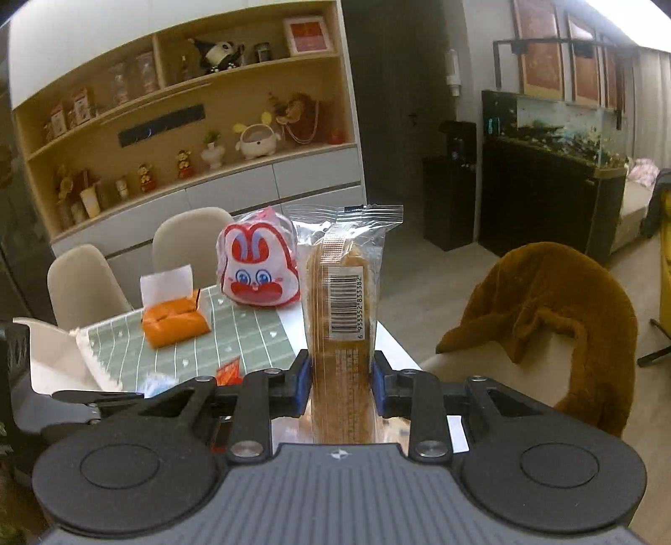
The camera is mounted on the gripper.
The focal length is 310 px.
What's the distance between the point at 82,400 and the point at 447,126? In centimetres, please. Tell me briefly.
distance from the point at 82,400 to the point at 447,126 is roughly 245.6cm
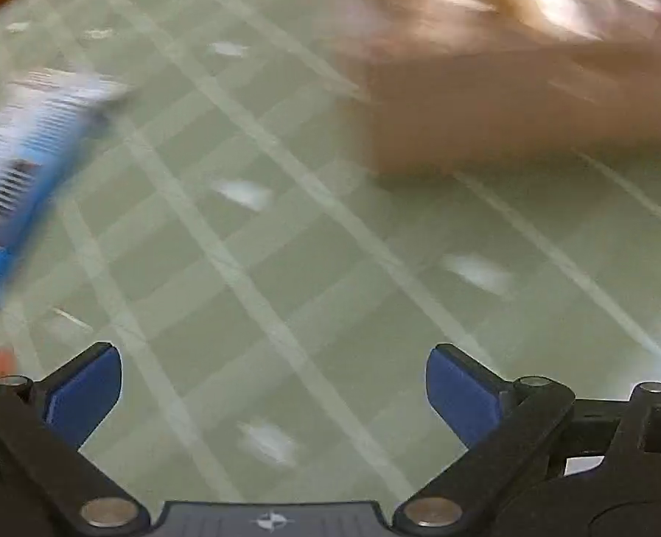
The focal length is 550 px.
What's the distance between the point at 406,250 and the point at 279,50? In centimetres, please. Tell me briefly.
distance from the point at 406,250 to the point at 279,50 is roughly 14.2cm
